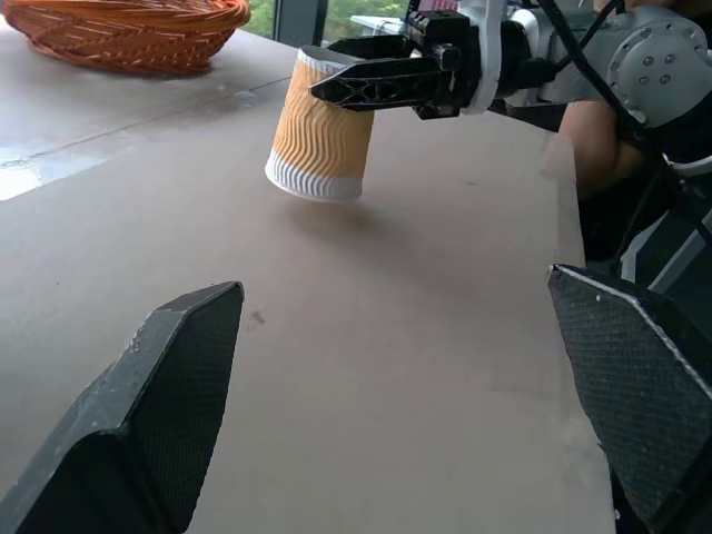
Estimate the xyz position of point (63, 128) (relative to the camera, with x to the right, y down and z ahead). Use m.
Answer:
(-0.226, -0.109, 0.335)

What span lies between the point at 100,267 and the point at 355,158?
0.167 m

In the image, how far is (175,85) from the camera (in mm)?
458

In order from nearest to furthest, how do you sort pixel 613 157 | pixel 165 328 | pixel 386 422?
1. pixel 165 328
2. pixel 386 422
3. pixel 613 157

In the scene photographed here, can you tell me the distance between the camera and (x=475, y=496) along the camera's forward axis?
6.83 inches

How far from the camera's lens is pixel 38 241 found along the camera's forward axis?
0.762ft

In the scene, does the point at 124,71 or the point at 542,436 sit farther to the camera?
the point at 124,71

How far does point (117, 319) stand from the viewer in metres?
0.205

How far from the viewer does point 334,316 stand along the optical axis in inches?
9.39

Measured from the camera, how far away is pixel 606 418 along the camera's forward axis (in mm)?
80

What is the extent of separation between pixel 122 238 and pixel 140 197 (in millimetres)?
49

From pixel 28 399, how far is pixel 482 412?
190 millimetres

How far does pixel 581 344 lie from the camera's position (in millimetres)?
89

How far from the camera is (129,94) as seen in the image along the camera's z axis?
414mm

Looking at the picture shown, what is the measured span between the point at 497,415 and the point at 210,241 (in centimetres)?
18.8

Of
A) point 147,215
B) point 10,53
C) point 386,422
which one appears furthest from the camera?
point 10,53

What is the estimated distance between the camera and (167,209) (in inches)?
11.15

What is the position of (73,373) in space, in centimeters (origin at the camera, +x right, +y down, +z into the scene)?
(-11.6, 4.3, 17.8)

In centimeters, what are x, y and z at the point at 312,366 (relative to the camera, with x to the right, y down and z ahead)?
(-2.1, 4.6, 20.8)

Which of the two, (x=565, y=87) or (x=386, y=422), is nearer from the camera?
(x=386, y=422)

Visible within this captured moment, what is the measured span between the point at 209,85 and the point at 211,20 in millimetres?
65

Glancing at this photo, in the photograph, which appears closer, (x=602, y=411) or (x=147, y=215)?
(x=602, y=411)
